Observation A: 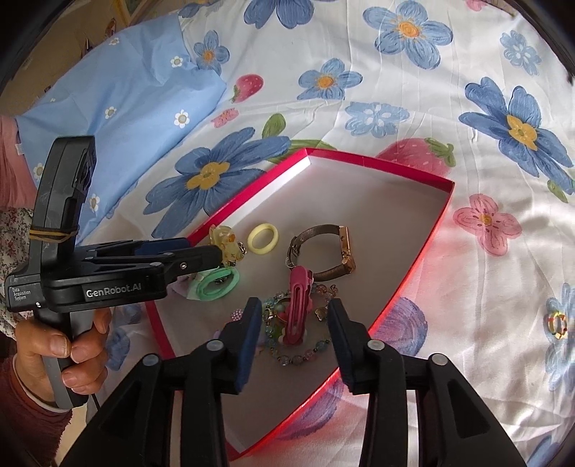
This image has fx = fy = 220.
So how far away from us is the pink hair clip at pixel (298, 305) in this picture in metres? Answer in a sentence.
The camera is 0.152m from the pink hair clip at pixel (298, 305).
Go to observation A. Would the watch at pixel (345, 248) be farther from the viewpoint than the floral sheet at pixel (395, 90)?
No
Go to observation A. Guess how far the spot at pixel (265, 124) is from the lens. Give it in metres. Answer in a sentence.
It's about 0.403m away.
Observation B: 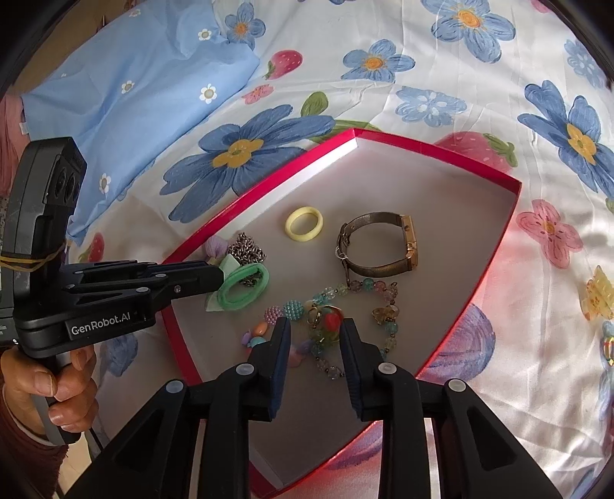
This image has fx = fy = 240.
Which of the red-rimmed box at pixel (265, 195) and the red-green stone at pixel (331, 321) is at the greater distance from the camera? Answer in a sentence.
My answer is the red-rimmed box.
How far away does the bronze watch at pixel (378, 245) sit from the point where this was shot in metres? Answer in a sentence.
The bronze watch at pixel (378, 245) sits about 0.174m away.
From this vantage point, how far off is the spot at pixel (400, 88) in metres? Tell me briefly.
About 0.287m from the camera.
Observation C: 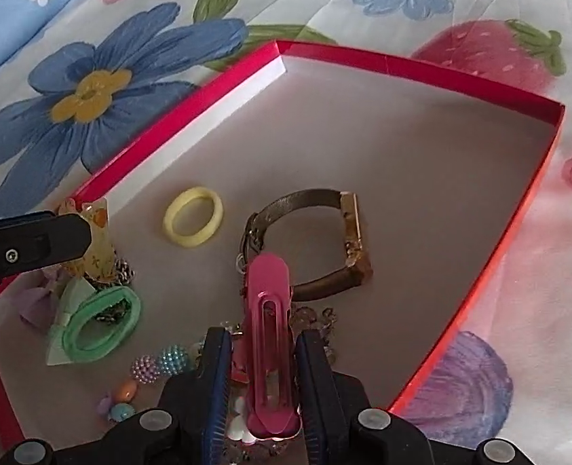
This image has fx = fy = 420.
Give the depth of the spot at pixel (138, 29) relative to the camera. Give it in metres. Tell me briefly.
About 0.382m from the camera.
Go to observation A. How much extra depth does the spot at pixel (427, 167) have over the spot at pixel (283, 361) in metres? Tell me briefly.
About 0.086m.
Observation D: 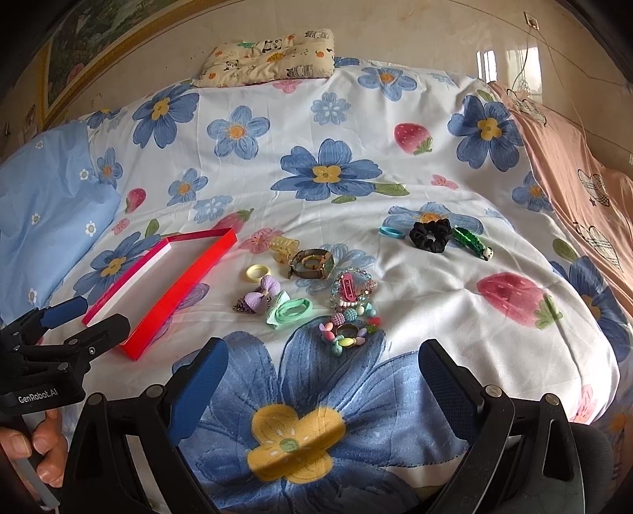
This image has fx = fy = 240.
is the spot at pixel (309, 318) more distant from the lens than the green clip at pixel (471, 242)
No
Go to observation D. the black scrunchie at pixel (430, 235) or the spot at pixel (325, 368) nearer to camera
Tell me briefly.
The spot at pixel (325, 368), it seems.
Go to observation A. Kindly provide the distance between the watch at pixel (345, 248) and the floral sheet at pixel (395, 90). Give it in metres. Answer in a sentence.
It comes to 0.383m.
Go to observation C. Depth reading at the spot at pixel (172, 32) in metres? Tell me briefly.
About 0.359m.
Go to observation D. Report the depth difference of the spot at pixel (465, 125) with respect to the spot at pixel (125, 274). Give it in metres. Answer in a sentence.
The gap is 0.167m.
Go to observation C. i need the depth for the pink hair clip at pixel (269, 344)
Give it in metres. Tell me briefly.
Approximately 0.122m.
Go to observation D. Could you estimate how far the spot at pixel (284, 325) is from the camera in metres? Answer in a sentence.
It's roughly 0.247m from the lens.
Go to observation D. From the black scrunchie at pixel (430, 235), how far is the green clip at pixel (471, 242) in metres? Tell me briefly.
Somewhere around 0.067m.
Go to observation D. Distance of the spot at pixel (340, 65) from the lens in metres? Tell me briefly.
About 0.559m.
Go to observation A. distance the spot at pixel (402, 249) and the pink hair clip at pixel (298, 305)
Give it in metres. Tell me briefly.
0.099m
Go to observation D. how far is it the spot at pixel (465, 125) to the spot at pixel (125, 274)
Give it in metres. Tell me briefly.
Somewhere around 0.963m.
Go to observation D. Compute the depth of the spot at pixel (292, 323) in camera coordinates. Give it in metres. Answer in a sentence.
It's about 0.248m away.
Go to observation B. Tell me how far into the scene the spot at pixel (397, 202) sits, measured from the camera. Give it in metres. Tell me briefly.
Close to 0.197m.
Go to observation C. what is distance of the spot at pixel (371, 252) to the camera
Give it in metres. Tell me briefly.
Approximately 0.181m.
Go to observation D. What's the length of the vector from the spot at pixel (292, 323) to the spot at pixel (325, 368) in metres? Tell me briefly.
Approximately 0.066m.
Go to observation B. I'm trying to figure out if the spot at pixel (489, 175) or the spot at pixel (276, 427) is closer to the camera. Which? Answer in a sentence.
That's the spot at pixel (276, 427).
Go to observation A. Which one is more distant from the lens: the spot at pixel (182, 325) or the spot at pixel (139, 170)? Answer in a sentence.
The spot at pixel (139, 170) is further.
